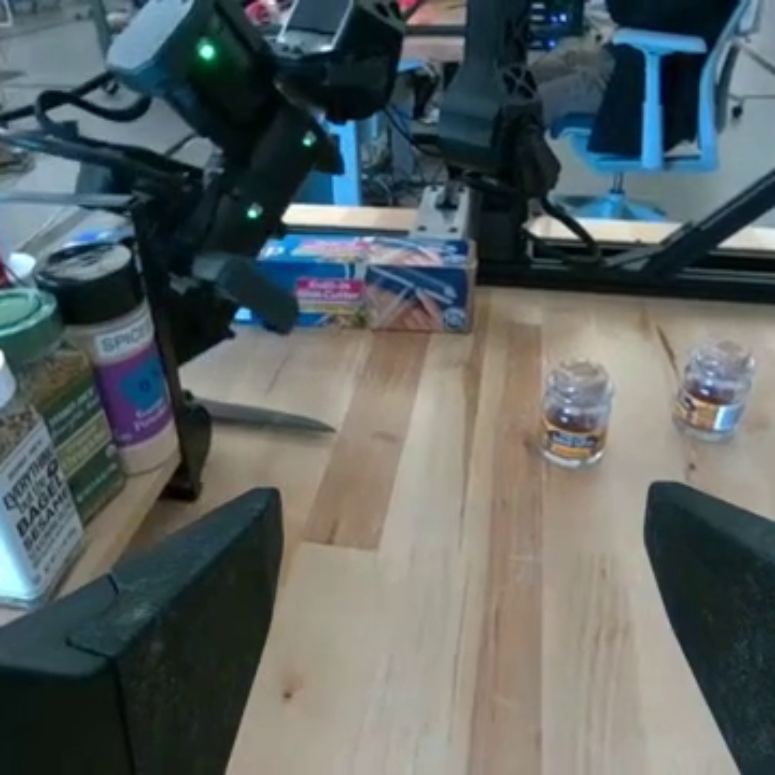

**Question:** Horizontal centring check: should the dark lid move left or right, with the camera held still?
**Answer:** right

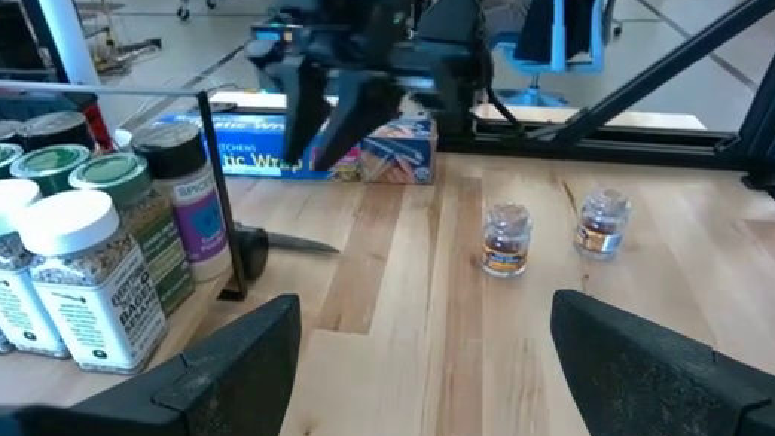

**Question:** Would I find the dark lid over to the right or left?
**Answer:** left

